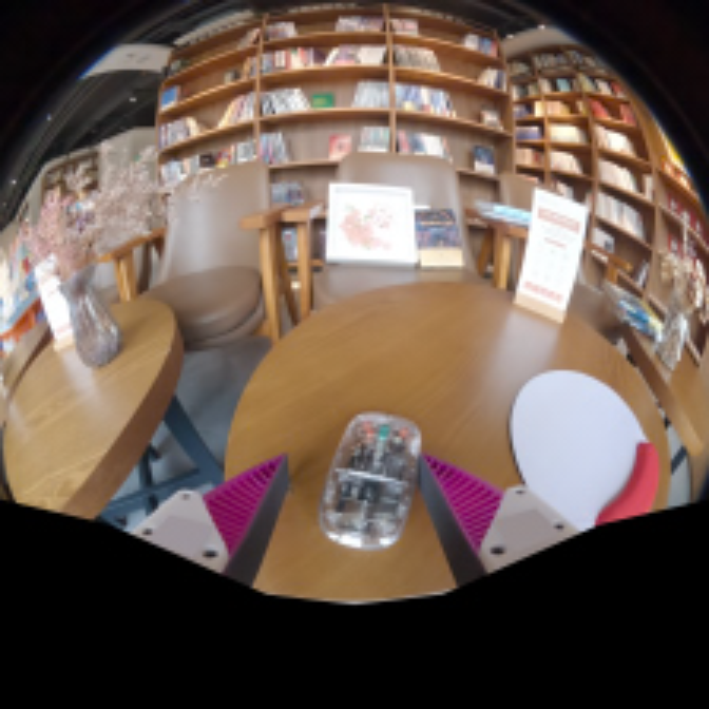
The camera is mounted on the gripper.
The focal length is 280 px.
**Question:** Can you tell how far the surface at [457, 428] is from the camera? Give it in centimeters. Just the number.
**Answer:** 23.4

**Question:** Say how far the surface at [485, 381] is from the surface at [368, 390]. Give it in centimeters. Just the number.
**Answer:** 13.3

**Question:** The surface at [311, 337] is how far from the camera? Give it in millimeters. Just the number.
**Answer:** 353

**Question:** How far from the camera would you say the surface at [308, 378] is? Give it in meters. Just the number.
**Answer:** 0.290

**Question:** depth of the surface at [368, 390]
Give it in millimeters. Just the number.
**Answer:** 275

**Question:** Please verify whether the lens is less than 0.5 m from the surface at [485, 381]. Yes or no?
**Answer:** yes

